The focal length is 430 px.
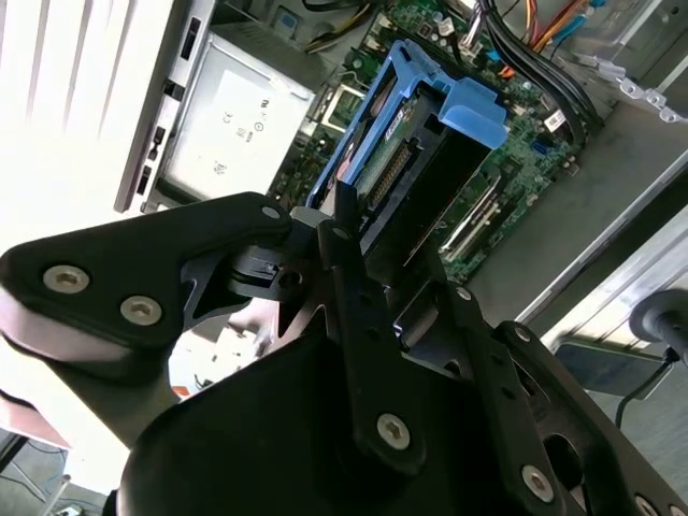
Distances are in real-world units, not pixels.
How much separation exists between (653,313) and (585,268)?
295 mm

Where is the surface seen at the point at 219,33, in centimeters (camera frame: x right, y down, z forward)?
(-8.2, -14.8, 28.1)

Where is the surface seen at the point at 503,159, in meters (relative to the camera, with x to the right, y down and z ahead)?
(0.167, -0.100, 0.440)

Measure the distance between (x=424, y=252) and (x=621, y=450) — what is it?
0.239 ft

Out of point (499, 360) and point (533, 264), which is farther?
point (533, 264)

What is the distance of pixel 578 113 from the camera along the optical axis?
0.35m

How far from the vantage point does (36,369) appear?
0.07 m

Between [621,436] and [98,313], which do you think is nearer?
[98,313]

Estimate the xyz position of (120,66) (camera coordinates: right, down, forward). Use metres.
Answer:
(-0.235, -0.201, 0.447)

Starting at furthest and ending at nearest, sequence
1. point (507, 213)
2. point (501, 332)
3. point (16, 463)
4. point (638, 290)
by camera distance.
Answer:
point (16, 463) → point (638, 290) → point (507, 213) → point (501, 332)

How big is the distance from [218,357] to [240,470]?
2.069 ft

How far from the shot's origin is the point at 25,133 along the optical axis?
0.49 metres

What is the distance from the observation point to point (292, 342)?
82 mm

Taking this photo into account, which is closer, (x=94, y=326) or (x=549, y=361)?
(x=94, y=326)

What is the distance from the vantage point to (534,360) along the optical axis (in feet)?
0.36

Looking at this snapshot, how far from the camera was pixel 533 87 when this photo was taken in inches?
15.87

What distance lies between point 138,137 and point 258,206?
24.1 centimetres

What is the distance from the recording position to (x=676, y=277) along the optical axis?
0.51 metres

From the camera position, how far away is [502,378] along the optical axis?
8.8 cm

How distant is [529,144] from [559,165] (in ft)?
0.12

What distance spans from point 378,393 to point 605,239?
1.023ft

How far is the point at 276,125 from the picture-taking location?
0.30m

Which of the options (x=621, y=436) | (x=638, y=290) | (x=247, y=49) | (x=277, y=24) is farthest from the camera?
(x=638, y=290)
